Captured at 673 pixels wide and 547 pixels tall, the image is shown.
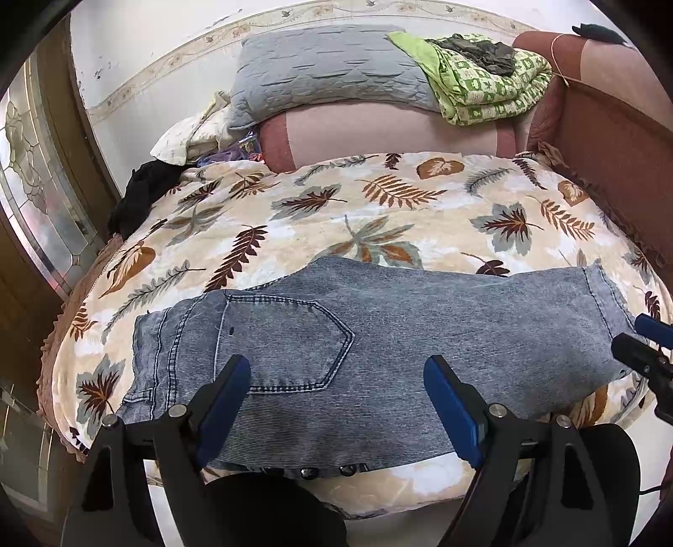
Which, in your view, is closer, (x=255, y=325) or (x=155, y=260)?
(x=255, y=325)

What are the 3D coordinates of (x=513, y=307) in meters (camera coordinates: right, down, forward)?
(0.193, 0.020, 0.232)

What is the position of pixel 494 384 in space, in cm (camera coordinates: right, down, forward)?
(14.7, 8.8, 19.3)

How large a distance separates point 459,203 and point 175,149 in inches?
31.23

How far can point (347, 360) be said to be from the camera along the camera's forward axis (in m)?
0.230

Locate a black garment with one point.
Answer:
(139, 198)

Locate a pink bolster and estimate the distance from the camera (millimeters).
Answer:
(379, 135), 612 millimeters

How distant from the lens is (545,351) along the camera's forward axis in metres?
0.192

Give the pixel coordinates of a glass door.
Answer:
[38,177]

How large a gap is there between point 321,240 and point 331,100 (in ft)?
1.567

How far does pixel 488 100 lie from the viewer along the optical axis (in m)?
0.439

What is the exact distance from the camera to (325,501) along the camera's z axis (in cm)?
18.3

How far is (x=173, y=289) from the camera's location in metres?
0.358

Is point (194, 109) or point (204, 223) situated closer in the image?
point (204, 223)

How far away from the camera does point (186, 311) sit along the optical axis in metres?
0.248

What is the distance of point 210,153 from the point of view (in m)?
0.654

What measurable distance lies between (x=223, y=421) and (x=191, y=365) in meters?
0.146

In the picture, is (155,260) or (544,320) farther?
(155,260)

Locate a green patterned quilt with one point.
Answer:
(484, 84)

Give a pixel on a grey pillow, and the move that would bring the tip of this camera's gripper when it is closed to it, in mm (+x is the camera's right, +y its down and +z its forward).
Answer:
(320, 72), offset (-40, -604, 368)

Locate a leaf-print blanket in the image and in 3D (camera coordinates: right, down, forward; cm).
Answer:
(337, 219), at (0.3, -11.9, 42.9)

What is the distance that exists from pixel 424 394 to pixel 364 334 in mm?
81

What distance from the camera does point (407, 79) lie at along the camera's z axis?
489mm
